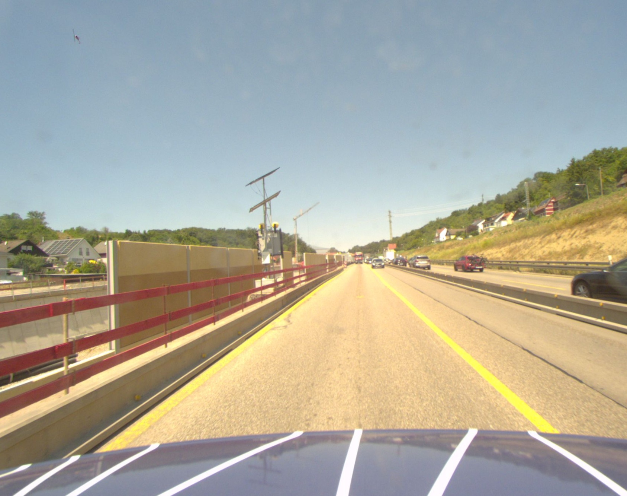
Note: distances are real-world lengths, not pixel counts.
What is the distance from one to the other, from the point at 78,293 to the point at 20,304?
20.7ft

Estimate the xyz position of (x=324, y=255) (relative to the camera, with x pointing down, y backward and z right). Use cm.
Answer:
(183, -7723, 318)

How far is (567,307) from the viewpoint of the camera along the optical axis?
271 inches

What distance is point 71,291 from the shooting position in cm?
3824

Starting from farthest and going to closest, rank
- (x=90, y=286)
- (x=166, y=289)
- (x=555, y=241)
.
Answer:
1. (x=90, y=286)
2. (x=555, y=241)
3. (x=166, y=289)

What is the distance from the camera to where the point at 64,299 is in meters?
37.7

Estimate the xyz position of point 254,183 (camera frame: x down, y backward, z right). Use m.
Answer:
(-3.31, -18.27, -2.88)

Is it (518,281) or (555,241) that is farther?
(555,241)

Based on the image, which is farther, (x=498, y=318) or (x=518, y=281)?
(x=518, y=281)

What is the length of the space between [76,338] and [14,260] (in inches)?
2497

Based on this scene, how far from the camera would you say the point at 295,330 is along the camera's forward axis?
318 inches

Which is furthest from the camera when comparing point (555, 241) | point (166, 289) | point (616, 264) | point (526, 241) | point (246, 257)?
point (526, 241)

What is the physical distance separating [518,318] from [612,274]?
549 cm

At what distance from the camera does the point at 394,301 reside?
1191cm

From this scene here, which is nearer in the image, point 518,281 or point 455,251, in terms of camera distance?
point 518,281

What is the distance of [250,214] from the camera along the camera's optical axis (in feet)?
58.3

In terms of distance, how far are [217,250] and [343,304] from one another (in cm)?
1133

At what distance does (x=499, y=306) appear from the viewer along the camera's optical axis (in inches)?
381

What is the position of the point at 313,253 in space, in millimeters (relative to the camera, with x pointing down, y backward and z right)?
(1077, -59840, 511)

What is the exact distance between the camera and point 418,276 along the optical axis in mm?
25089

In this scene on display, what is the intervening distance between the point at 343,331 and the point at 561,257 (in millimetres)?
27801

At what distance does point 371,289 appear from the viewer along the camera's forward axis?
55.2 ft

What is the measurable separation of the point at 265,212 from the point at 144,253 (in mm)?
5622
